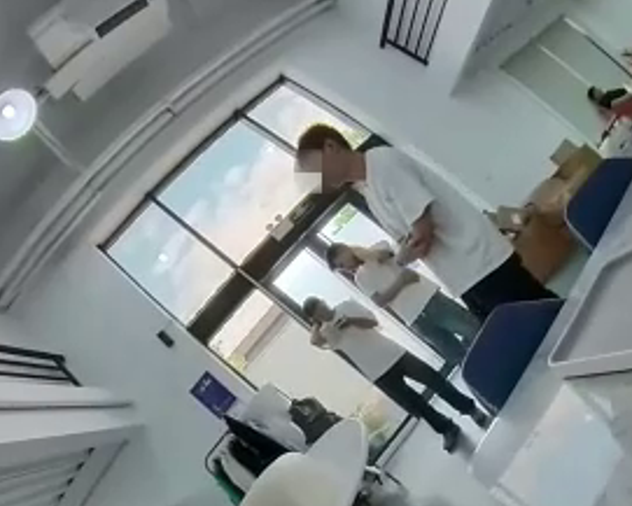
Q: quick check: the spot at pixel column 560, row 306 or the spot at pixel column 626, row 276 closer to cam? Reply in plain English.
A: The spot at pixel column 626, row 276, I think.
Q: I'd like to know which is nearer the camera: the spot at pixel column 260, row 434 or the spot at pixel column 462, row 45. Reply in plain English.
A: The spot at pixel column 260, row 434 is nearer.
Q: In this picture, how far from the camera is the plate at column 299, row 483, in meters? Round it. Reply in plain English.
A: It's roughly 0.2 m from the lens.
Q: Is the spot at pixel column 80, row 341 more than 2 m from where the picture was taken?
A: yes
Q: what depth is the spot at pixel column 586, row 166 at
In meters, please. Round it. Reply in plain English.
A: Depth: 3.3 m.
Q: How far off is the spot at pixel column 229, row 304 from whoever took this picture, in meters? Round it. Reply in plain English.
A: 3.9 m.
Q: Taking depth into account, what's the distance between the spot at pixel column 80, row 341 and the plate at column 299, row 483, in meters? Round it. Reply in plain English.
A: Best guess: 4.5 m.
